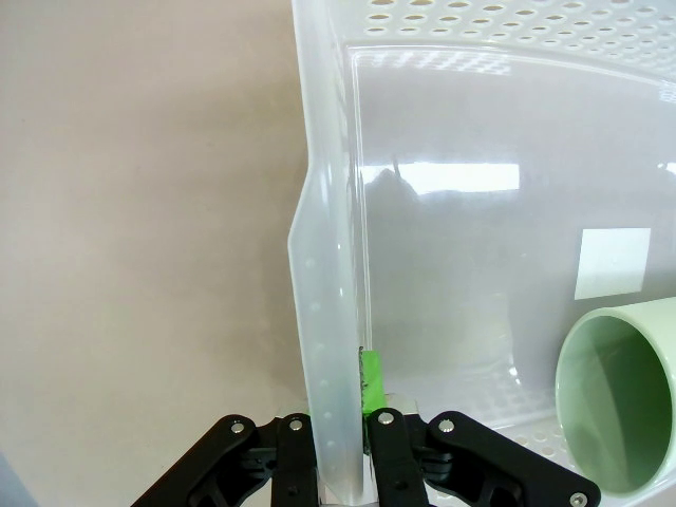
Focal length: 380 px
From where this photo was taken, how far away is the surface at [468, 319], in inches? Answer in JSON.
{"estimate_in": 6.8}

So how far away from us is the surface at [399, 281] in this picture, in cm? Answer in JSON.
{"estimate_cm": 16.6}

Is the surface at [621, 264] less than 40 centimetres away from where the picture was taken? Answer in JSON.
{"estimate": true}

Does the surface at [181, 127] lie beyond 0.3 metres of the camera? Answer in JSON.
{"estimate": false}

